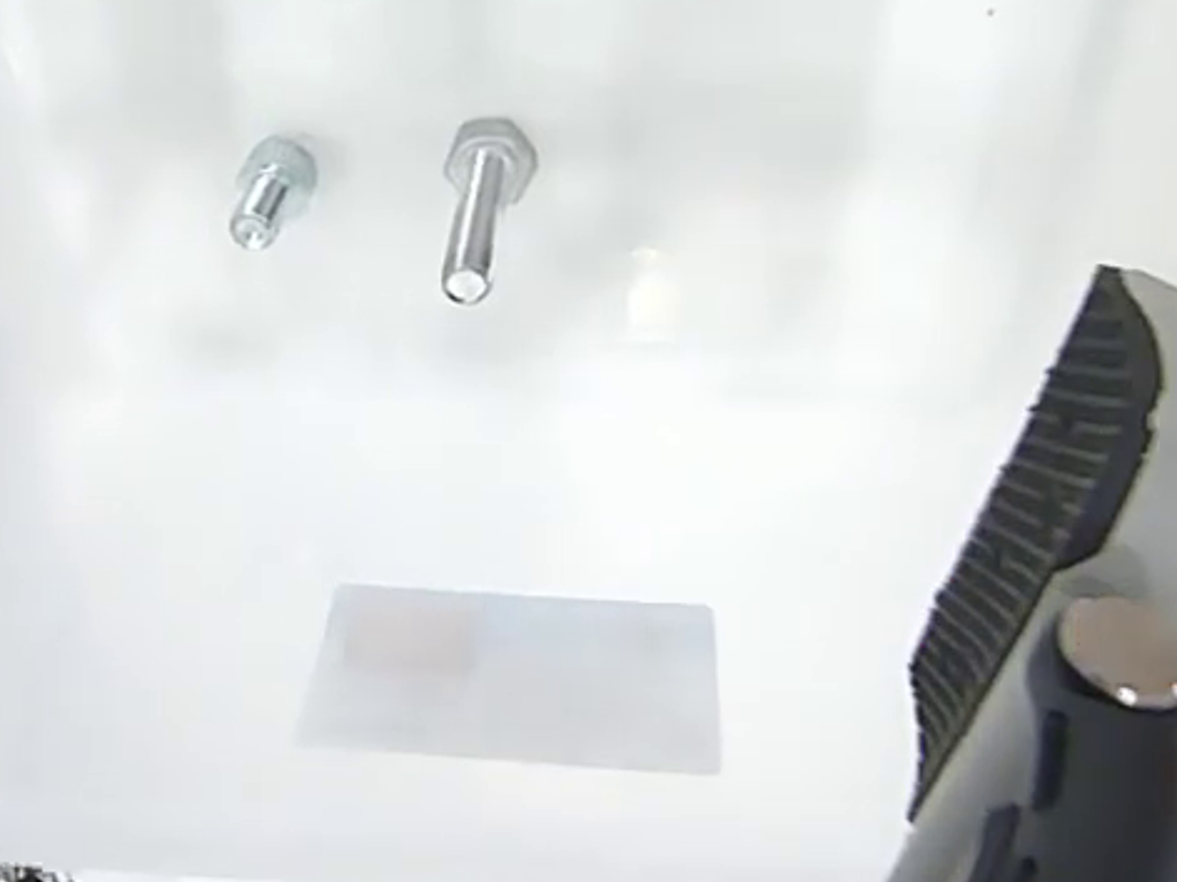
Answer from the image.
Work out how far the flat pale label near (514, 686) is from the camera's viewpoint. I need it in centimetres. 17.8
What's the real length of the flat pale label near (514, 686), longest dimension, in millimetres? 60
